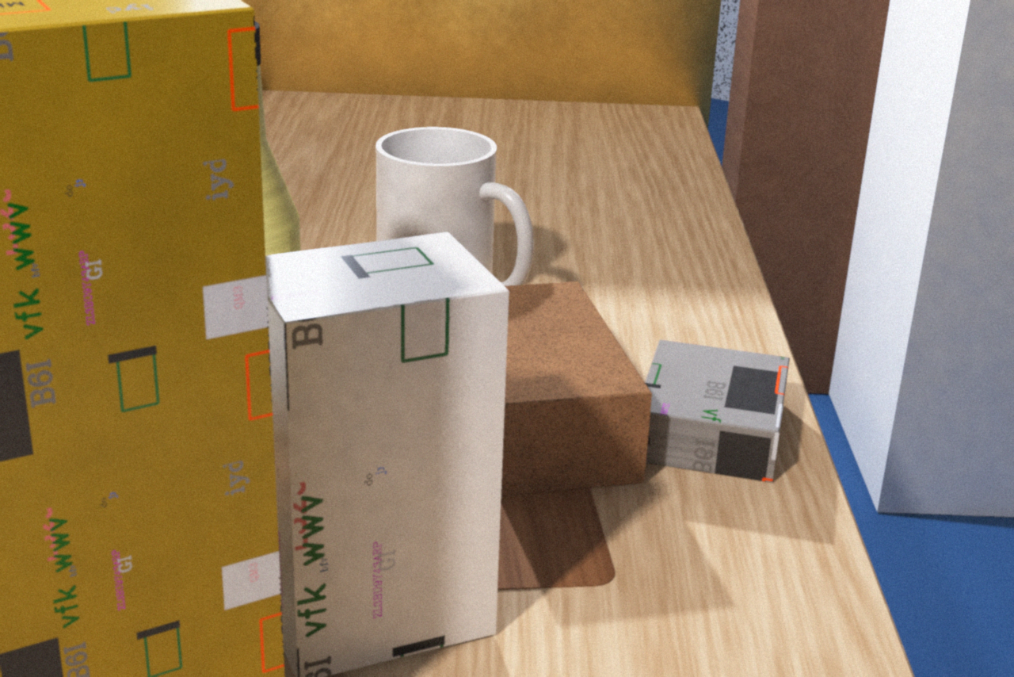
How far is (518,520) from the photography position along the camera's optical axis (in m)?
0.689

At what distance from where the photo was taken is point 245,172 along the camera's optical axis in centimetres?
41.4

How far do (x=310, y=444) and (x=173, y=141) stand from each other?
0.162 meters

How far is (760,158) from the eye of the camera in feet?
7.166

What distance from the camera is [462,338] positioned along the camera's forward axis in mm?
535

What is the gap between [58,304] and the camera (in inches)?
15.79

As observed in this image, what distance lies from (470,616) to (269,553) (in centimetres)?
14.5

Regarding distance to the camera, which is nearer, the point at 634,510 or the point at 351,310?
the point at 351,310

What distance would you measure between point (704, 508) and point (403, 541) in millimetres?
200

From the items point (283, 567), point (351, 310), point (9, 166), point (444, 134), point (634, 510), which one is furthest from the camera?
point (444, 134)

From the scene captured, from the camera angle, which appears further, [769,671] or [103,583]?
[769,671]

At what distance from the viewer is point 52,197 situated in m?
0.388

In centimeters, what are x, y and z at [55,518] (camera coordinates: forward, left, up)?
(42.9, 13.9, -5.5)

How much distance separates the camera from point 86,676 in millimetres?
458

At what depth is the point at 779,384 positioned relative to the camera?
0.763 meters

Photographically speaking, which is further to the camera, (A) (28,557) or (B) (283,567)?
(B) (283,567)

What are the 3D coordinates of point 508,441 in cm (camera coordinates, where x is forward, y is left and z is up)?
(69.3, -0.1, -5.1)

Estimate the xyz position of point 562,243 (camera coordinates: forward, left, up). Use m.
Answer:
(1.017, -0.041, 0.069)

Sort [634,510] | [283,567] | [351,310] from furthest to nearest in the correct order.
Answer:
1. [634,510]
2. [283,567]
3. [351,310]

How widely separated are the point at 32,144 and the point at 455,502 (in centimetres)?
24.8

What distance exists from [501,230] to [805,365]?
1408 mm

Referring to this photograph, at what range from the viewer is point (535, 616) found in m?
0.622

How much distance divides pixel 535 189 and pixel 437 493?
0.588 meters
